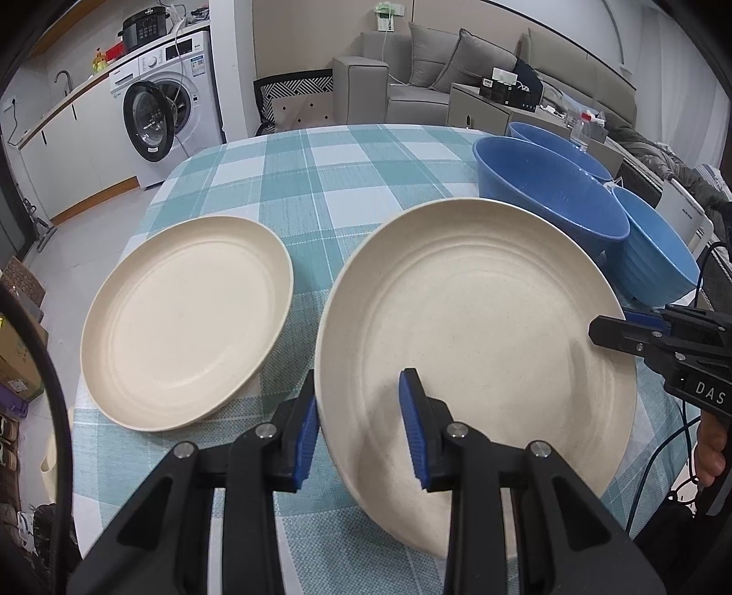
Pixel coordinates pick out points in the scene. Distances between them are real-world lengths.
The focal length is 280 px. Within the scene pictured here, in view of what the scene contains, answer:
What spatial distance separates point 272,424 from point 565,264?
19.5cm

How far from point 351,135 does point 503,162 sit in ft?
0.950

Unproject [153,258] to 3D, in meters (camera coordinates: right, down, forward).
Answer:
(-0.205, -0.044, 0.215)

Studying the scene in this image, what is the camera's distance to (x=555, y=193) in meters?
0.251

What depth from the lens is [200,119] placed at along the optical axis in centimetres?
105.4

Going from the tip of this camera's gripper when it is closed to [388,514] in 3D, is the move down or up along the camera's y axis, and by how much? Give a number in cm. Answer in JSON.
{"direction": "down", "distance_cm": 5.2}

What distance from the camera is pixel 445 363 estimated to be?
0.140 m

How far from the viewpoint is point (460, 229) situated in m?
0.165

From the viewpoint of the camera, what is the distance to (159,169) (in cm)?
117.2

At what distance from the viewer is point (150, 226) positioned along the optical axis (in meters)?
0.271

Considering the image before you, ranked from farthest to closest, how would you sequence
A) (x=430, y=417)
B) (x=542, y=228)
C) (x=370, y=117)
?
(x=370, y=117) → (x=542, y=228) → (x=430, y=417)

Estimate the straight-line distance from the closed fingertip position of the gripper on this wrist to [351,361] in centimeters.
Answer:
1.0

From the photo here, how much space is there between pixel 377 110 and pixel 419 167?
1.012 m

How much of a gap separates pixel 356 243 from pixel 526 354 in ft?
0.552

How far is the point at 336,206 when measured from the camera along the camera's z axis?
0.932ft

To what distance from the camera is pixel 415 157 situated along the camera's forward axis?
37.7 centimetres

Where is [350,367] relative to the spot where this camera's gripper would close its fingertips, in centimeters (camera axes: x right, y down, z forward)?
(-0.6, -0.5, 0.0)

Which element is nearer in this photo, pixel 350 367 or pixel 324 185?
pixel 350 367

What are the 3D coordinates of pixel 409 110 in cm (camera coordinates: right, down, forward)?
(21.2, -90.5, 107.9)

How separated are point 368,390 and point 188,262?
204 mm

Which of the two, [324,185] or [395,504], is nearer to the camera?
[395,504]

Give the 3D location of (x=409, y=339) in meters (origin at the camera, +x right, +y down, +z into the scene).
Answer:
(0.024, 0.019, 0.144)

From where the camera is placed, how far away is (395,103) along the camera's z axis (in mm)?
1049

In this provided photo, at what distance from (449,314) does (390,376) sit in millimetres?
48

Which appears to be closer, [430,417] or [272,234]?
[430,417]

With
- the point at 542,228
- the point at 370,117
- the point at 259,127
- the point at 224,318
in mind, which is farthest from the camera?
the point at 259,127

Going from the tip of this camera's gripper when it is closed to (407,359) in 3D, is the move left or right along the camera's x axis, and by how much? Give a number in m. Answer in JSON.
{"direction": "right", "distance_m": 0.023}
